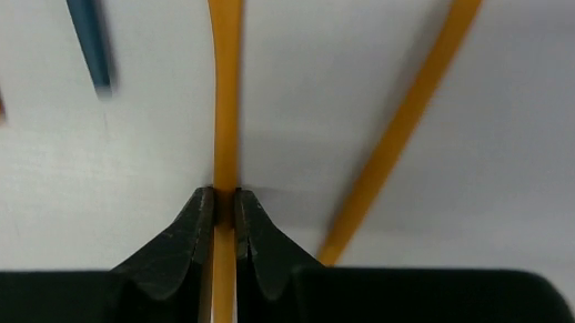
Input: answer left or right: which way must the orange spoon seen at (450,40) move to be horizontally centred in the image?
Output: left
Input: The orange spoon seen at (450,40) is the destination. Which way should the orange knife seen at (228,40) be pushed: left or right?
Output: right
